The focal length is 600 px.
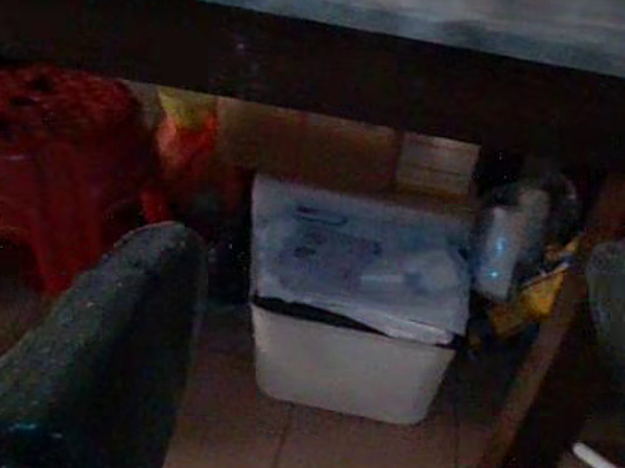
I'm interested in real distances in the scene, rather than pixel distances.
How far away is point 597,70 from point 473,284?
1.817ft

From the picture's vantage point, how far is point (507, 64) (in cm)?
39.8

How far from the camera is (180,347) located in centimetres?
8.5

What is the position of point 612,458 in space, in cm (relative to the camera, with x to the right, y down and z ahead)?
(47.5, 35.6, 90.8)

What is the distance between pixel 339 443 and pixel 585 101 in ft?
2.21

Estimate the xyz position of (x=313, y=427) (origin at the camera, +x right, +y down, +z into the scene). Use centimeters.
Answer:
(0.4, 30.4, 93.6)

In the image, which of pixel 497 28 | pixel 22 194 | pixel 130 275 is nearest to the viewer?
pixel 130 275

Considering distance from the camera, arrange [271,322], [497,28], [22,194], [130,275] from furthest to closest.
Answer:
[271,322]
[22,194]
[497,28]
[130,275]

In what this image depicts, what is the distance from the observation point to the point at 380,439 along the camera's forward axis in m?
0.93

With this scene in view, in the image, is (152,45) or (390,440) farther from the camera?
(390,440)

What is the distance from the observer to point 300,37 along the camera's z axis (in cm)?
41.9

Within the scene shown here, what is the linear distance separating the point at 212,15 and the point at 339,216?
1.834ft

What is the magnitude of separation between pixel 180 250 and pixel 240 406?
3.002 feet

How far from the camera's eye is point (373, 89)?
432 millimetres

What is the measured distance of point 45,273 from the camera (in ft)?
2.37

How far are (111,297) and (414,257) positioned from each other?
82.0 cm

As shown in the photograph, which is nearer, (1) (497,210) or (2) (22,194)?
(2) (22,194)

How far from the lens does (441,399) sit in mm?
999

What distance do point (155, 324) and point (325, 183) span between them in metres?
0.91

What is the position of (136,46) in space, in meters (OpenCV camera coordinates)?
(-0.129, -0.139, 0.453)

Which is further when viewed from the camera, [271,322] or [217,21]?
[271,322]

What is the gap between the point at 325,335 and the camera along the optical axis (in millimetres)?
842

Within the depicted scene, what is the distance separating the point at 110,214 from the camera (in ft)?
2.46
